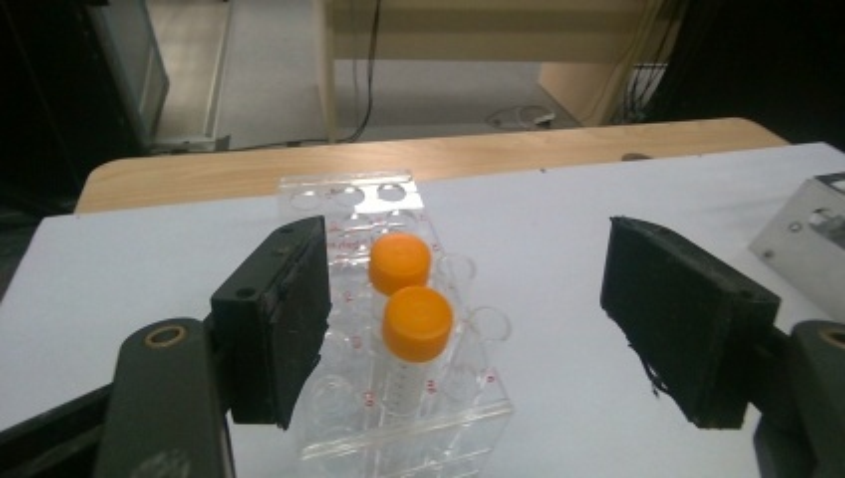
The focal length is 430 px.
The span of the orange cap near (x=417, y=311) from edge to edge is 0.020 meters.
